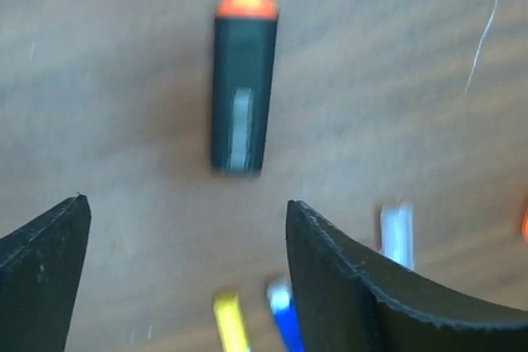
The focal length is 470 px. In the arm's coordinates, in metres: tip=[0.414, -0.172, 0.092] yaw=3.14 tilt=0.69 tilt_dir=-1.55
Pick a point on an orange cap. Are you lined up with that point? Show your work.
Orange cap: pixel (249, 1)
Going straight down, the gripper lands at: (195, 161)
Error right in the picture ≈ 0.024 m
Error up in the picture ≈ 0.073 m
Picture right, in the arm's axes = (cos(yaw), sin(yaw)) = (cos(3.14), sin(3.14)) = (-1.000, 0.002)
Picture up, in the arm's axes = (-sin(yaw), cos(yaw)) = (-0.002, -1.000)
Move = error right · picture right + error up · picture up = 0.024 · (-1.000, 0.002) + 0.073 · (-0.002, -1.000) = (-0.024, -0.073) m
New position = tip + move = (0.414, -0.172) + (-0.024, -0.073) = (0.390, -0.245) m
Length of the move = √((-0.024)² + (-0.073)²) = 0.077 m
Lined up (within 0.02 m)? 0.077 ≥ 0.02, so no
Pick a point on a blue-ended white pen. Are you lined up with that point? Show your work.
Blue-ended white pen: pixel (279, 290)
Going straight down, the gripper lands at: (195, 161)
Error right in the picture ≈ 0.042 m
Error up in the picture ≈ -0.063 m
Picture right, in the arm's axes = (cos(yaw), sin(yaw)) = (cos(3.14), sin(3.14)) = (-1.000, 0.002)
Picture up, in the arm's axes = (-sin(yaw), cos(yaw)) = (-0.002, -1.000)
Move = error right · picture right + error up · picture up = 0.042 · (-1.000, 0.002) + (-0.063) · (-0.002, -1.000) = (-0.042, 0.063) m
New position = tip + move = (0.414, -0.172) + (-0.042, 0.063) = (0.372, -0.109) m
Length of the move = √((-0.042)² + 0.063²) = 0.076 m
Lined up (within 0.02 m)? 0.076 ≥ 0.02, so no
